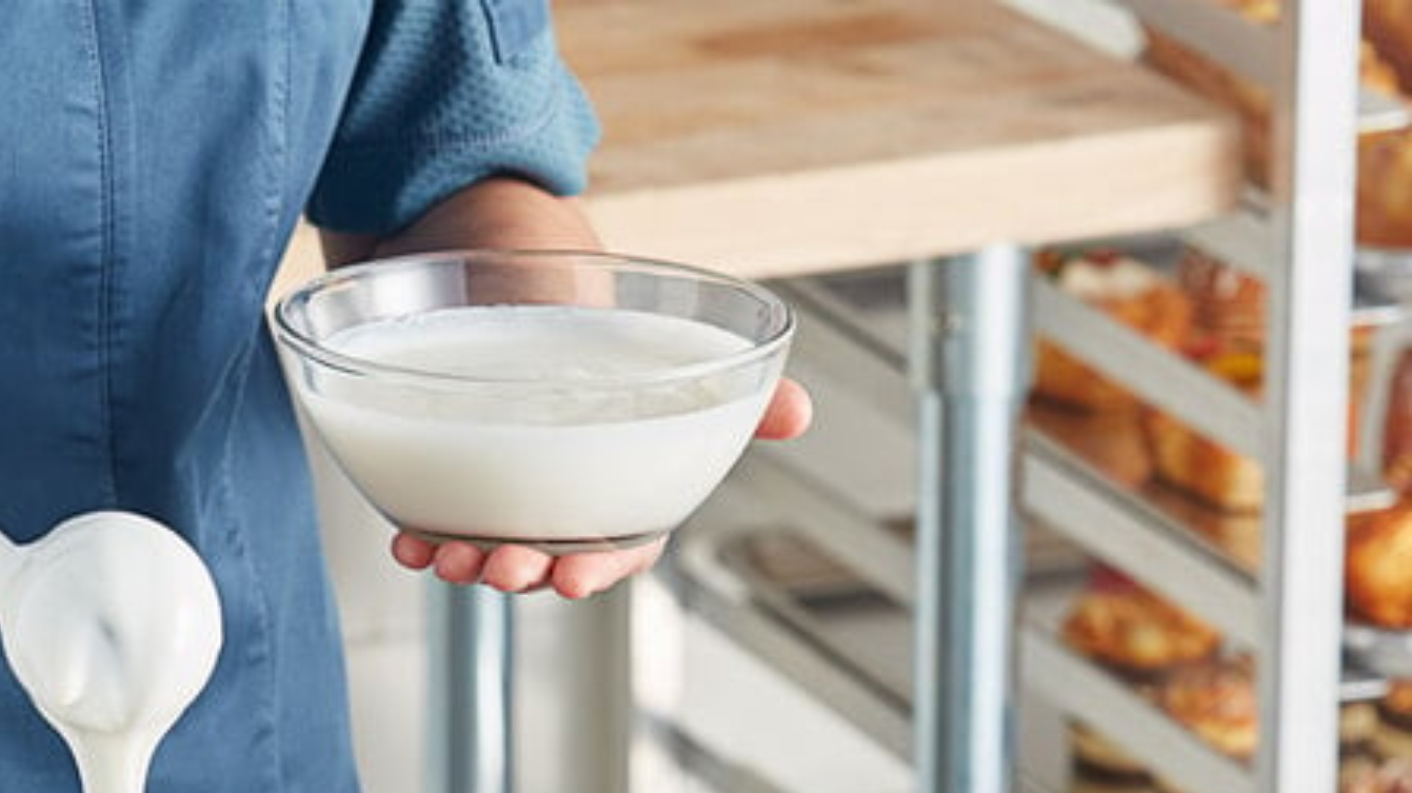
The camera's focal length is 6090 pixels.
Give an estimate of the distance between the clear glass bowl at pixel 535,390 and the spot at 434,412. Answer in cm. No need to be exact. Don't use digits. Four centimetres
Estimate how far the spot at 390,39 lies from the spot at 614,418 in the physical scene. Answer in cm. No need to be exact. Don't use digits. Forty-four centimetres
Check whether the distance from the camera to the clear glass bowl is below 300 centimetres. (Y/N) Y
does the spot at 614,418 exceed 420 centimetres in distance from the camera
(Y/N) N
